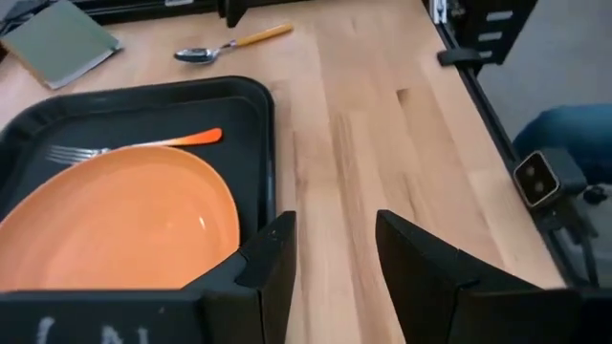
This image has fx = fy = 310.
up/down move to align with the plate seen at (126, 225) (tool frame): down 10.5 centimetres
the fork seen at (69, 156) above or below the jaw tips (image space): above
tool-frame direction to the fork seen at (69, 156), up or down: down
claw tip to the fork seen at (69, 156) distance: 41.9 centimetres
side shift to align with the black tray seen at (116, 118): left 27.2 centimetres
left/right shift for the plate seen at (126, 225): left 20.2 centimetres
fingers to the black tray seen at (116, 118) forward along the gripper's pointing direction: 32.0 centimetres
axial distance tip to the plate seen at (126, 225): 18.8 centimetres
